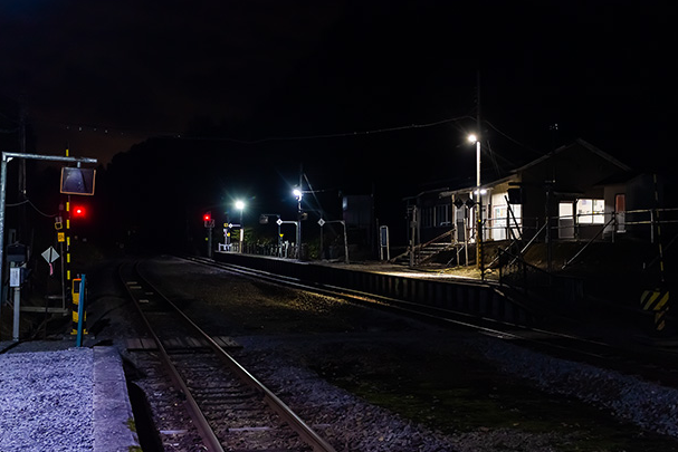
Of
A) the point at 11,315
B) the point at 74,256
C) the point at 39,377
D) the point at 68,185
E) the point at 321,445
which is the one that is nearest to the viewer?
the point at 321,445

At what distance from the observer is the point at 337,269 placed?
3204 centimetres

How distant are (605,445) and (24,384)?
723 cm

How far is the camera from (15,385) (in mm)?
9473

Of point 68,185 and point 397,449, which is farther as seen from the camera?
point 68,185

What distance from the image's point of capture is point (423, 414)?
28.5 ft

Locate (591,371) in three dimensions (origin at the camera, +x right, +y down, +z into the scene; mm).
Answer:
(3752, 2158, 10627)

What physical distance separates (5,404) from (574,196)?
31.2 meters

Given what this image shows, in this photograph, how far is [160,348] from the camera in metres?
12.9

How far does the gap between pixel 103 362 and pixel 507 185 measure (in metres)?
27.3

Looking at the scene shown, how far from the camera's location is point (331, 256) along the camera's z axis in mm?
46677

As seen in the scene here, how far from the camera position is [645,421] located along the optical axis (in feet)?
27.4

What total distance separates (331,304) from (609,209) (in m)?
18.9

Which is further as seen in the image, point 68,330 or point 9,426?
point 68,330

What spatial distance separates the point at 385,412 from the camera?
8379mm

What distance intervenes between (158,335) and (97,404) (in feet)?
25.3

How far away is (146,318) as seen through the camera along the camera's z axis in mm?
18817

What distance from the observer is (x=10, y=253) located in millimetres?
13204

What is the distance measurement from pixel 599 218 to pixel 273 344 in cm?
2575

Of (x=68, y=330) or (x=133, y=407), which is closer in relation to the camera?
(x=133, y=407)

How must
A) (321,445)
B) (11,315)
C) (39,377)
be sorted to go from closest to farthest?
(321,445)
(39,377)
(11,315)

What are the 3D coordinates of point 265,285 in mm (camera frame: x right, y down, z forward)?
(-3165, 2545, 30974)

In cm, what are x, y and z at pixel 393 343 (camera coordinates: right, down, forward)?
(108, 232, 1418)
